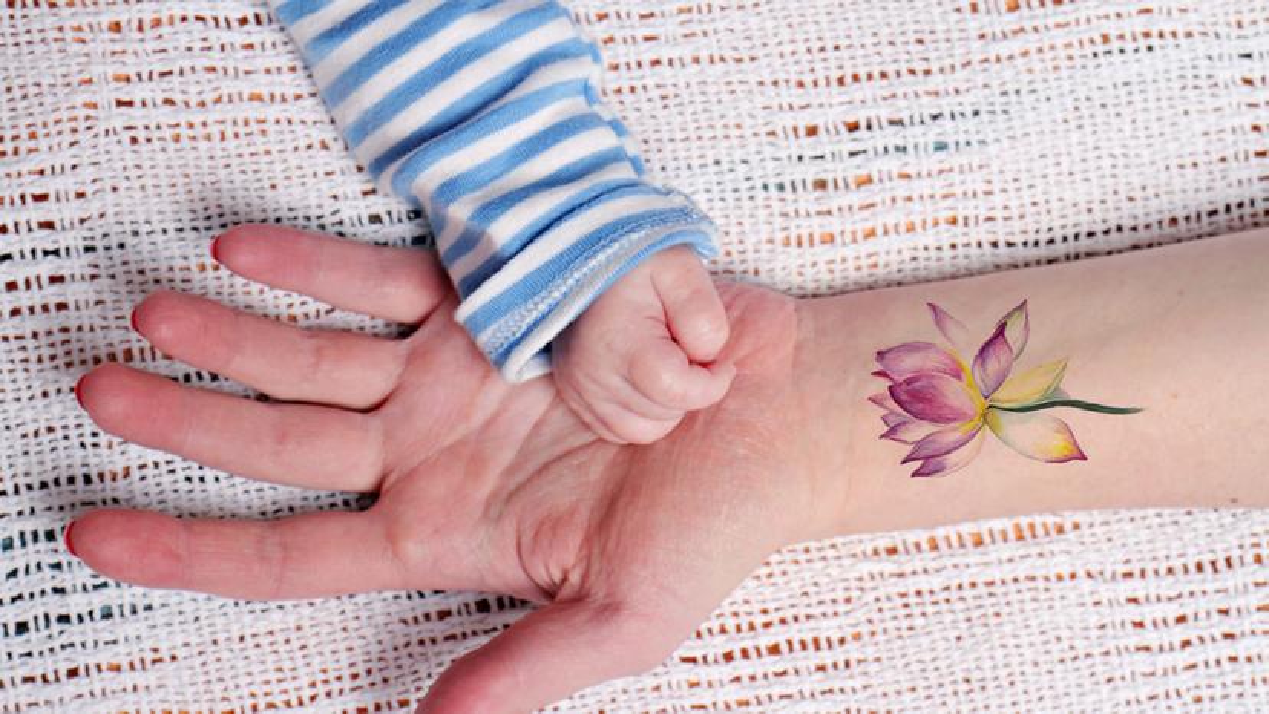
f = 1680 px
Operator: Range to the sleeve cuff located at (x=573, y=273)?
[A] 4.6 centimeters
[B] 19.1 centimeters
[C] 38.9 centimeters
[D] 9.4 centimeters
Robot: [C]
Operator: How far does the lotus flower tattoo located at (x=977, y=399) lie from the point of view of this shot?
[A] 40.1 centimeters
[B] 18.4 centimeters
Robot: [A]
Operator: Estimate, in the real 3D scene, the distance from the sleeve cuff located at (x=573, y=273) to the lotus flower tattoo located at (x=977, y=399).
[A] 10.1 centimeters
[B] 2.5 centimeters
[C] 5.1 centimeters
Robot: [A]
